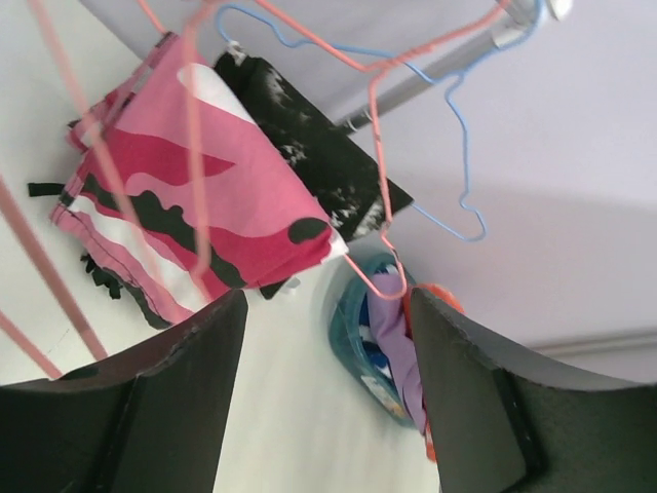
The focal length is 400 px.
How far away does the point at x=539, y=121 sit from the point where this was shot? 522 mm.
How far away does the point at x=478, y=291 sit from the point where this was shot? 835 mm.
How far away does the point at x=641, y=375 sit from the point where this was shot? 788 mm.
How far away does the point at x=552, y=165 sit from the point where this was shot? 567 mm.
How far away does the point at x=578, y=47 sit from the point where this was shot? 447 mm.
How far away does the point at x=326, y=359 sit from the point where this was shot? 693 mm.
